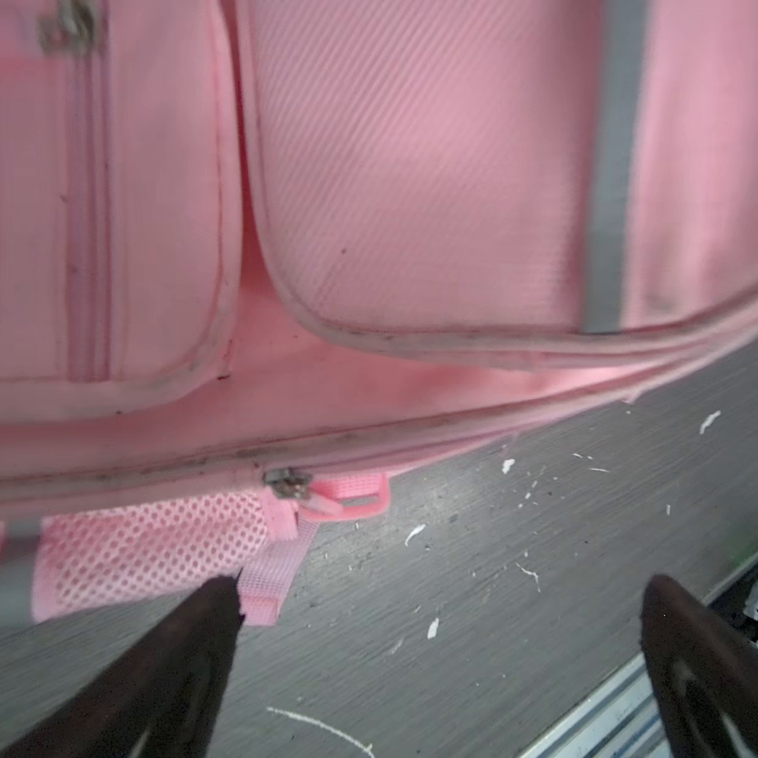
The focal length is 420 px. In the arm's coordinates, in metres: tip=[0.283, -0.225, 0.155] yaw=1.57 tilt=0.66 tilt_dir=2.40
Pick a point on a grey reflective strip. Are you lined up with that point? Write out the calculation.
Grey reflective strip: pixel (614, 185)
Where the gripper would land, going straight down: (339, 511)
Error right in the image ≈ 0.030 m
Error up in the image ≈ 0.085 m
Image right, in the arm's axes = (cos(yaw), sin(yaw)) = (cos(1.57), sin(1.57)) = (0.001, 1.000)
Image up, in the arm's axes = (-sin(yaw), cos(yaw)) = (-1.000, 0.001)
Move = error right * image right + error up * image up = 0.030 * (0.001, 1.000) + 0.085 * (-1.000, 0.001) = (-0.085, 0.030) m
Goal = tip + move = (0.283, -0.225) + (-0.085, 0.030) = (0.198, -0.195) m
Length of the move = sqrt((-0.085)^2 + 0.030^2) = 0.090 m
Lined up (within 0.02 m)? 0.090 >= 0.02, so no
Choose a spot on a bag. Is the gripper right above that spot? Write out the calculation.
Bag: pixel (155, 288)
Where the gripper would land, going straight down: (339, 511)
Error right in the image ≈ -0.057 m
Error up in the image ≈ 0.071 m
Image right, in the arm's axes = (cos(yaw), sin(yaw)) = (cos(1.57), sin(1.57)) = (0.001, 1.000)
Image up, in the arm's axes = (-sin(yaw), cos(yaw)) = (-1.000, 0.001)
Move = error right * image right + error up * image up = -0.057 * (0.001, 1.000) + 0.071 * (-1.000, 0.001) = (-0.071, -0.057) m
Goal = tip + move = (0.283, -0.225) + (-0.071, -0.057) = (0.212, -0.282) m
Length of the move = sqrt((-0.071)^2 + (-0.057)^2) = 0.091 m
Lined up (within 0.02 m)? 0.091 >= 0.02, so no
